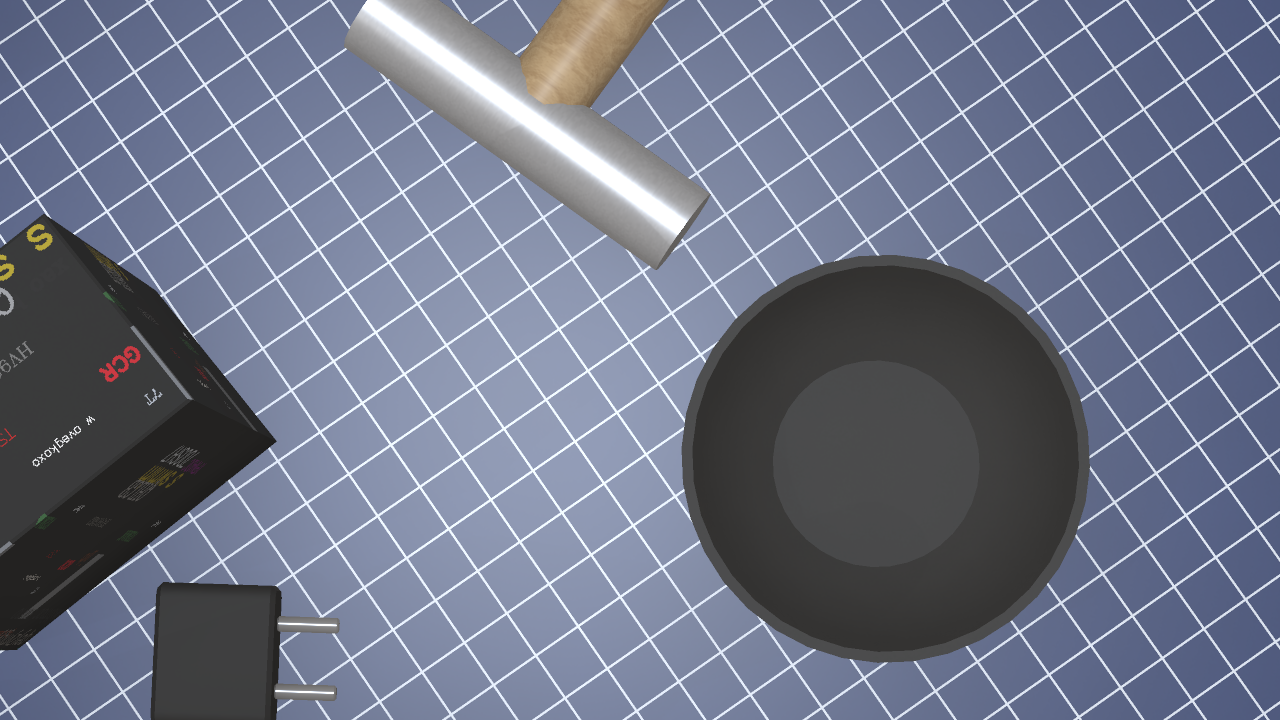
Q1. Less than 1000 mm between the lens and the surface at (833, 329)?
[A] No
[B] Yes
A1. B

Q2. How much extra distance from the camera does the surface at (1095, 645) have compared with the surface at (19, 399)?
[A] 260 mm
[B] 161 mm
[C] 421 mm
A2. B

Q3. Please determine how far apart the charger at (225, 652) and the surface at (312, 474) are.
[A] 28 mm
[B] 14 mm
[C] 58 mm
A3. C

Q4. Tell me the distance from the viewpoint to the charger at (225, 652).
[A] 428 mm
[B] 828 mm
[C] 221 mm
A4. B

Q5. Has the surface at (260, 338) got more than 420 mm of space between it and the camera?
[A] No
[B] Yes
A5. B

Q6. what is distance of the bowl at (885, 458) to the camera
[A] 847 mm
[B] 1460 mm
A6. A

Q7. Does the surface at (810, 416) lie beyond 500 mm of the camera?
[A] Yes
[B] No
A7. A

